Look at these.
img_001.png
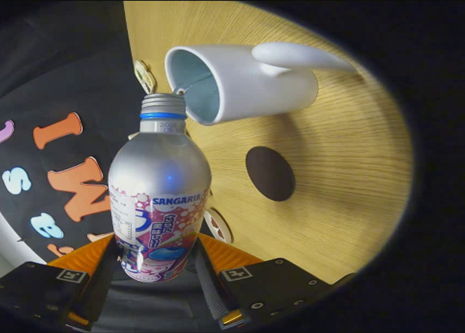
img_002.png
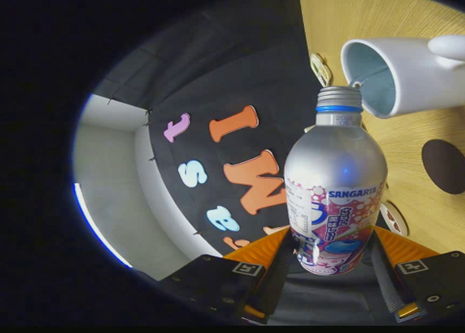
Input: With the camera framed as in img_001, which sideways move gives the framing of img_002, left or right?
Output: left
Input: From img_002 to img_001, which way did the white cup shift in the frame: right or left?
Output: left
